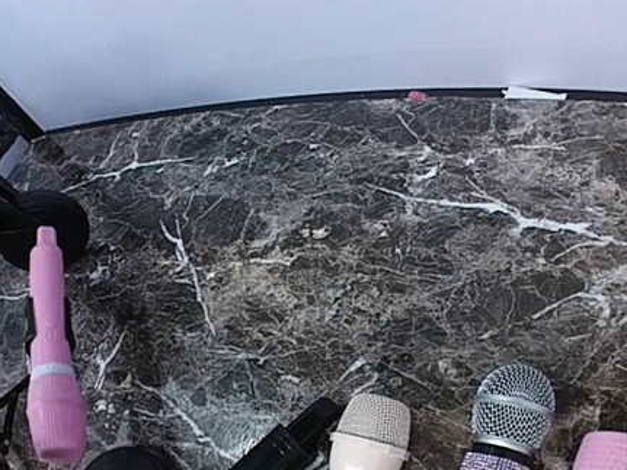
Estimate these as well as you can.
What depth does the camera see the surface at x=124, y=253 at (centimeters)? About 51.8 cm.
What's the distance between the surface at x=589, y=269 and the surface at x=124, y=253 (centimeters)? About 45.0 cm.
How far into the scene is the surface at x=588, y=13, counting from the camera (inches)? About 14.5 in.
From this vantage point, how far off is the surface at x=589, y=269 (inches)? About 12.7 in.
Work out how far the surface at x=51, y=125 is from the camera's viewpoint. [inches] About 32.7 in.
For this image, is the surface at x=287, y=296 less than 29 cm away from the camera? No.
